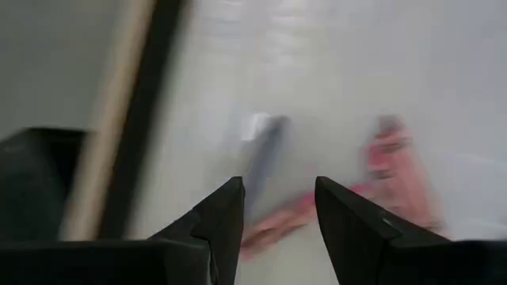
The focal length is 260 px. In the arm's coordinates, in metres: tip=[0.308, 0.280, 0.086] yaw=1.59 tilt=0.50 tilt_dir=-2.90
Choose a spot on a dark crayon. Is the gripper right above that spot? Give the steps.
Dark crayon: pixel (261, 158)
Going straight down, the gripper lands at: (283, 185)
Offset right in the image: about -0.017 m
Offset up in the image: about 0.020 m
Image right, in the arm's axes = (cos(yaw), sin(yaw)) = (cos(1.59), sin(1.59)) = (-0.019, 1.000)
Image up, in the arm's axes = (-sin(yaw), cos(yaw)) = (-1.000, -0.019)
Move = offset right * image right + offset up * image up = -0.017 * (-0.019, 1.000) + 0.020 * (-1.000, -0.019) = (-0.020, -0.017) m
Target = tip + move = (0.308, 0.280) + (-0.020, -0.017) = (0.288, 0.263) m
Distance to move = sqrt((-0.020)^2 + (-0.017)^2) = 0.026 m
Lined up (within 0.02 m)? 0.026 >= 0.02, so no
